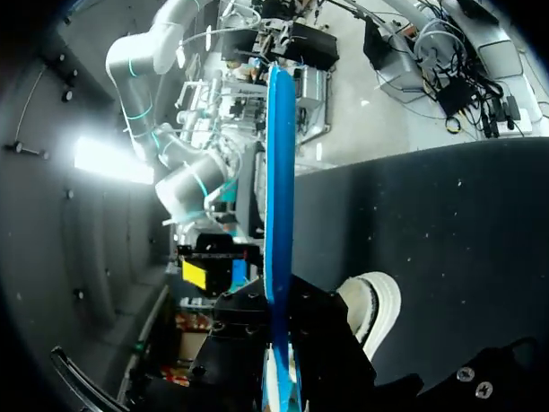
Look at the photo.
(1) More than 0.03 metres between the camera and the insole at (278, 194)?
Solution: Yes.
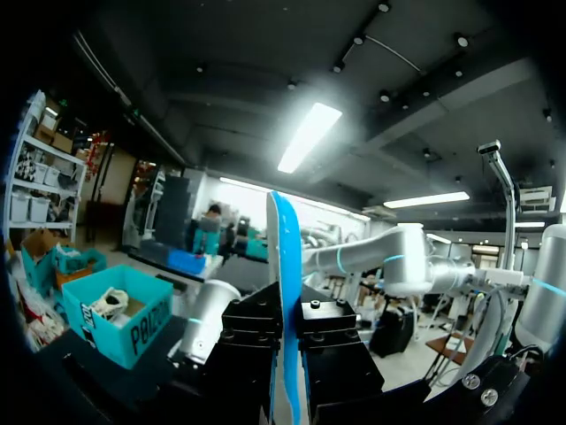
(2) More than 6.4 metres between the camera and pixel (272, 114)?
Solution: No.
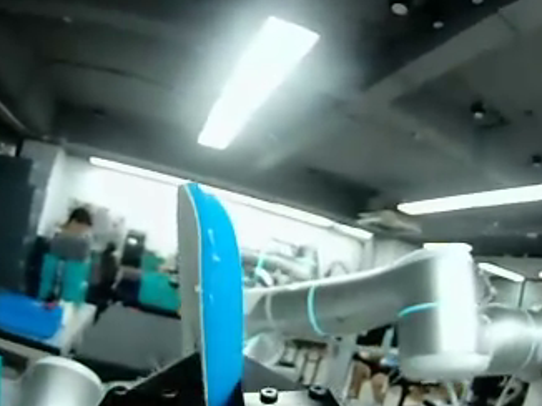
(3) More than 1 metre between the camera and pixel (358, 5)?
Solution: Yes.
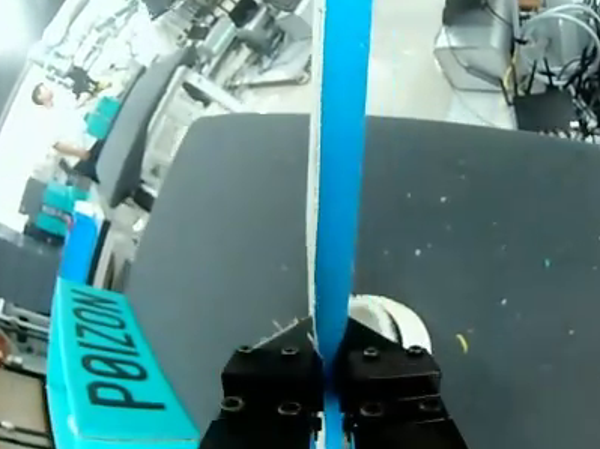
(4) More than 0.3 metres between the camera and the shoe at (391, 323)?
Solution: No.
